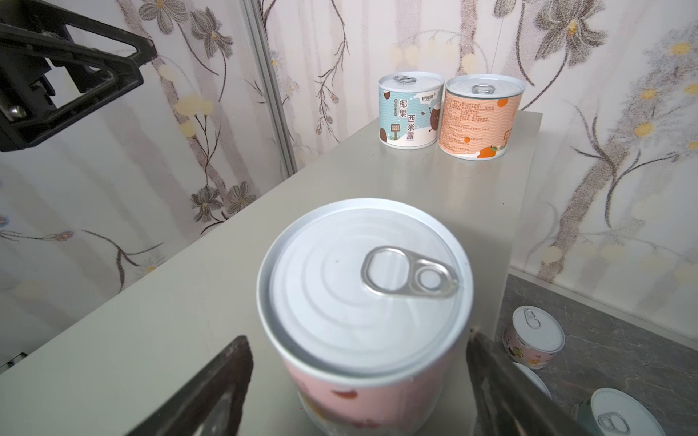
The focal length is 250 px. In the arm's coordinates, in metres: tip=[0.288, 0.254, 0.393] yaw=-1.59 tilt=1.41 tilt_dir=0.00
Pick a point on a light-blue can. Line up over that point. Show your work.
Light-blue can: at (410, 91)
Where the gripper would land: (355, 350)
Gap right in the image ≈ 0.060 m
Gap up in the image ≈ 0.227 m
Image right, in the arm's axes = (cos(yaw), sin(yaw)) = (cos(-1.59), sin(-1.59)) = (-0.019, -1.000)
Image up, in the arm's axes = (-sin(yaw), cos(yaw)) = (1.000, -0.019)
Move = gap right · image right + gap up · image up = 0.060 · (-0.019, -1.000) + 0.227 · (1.000, -0.019) = (0.226, -0.064) m
Target = tip + move = (0.288, 0.254) + (0.226, -0.064) = (0.514, 0.190) m
Distance to move = √(0.226² + (-0.064)²) = 0.235 m
Lined up before the move (within 0.02 m)? 0.235 ≥ 0.02, so no
